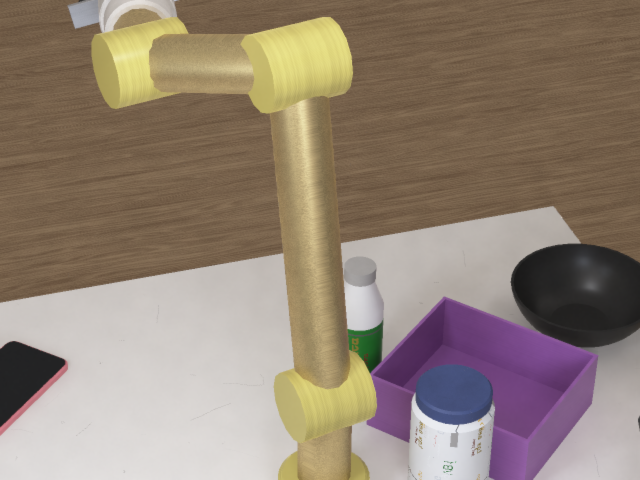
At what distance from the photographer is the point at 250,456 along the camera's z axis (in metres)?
1.57

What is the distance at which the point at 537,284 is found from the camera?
1.75m

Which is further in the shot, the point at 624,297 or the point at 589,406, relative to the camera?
the point at 624,297

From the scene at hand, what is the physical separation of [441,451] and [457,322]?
0.804ft

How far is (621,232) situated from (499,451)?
6.215 ft

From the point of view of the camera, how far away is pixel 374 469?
5.099 ft

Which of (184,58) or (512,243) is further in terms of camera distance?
(512,243)

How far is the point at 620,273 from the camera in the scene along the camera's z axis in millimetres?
1752

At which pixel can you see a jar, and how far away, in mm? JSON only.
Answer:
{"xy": [451, 425], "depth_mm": 1437}

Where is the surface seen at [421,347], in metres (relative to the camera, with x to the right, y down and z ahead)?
(0.100, 0.106, 1.653)

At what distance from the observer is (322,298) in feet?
4.52

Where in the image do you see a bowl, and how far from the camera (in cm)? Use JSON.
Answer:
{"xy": [579, 293], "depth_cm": 176.2}

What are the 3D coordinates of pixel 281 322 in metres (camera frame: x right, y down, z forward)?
(-0.040, 0.085, 1.731)

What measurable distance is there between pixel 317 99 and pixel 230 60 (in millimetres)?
75

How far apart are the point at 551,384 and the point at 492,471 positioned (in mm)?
143

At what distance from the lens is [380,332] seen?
5.248ft

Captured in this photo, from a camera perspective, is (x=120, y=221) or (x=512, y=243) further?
(x=120, y=221)

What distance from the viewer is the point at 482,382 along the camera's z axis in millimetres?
1460

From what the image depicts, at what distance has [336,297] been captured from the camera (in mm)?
1387
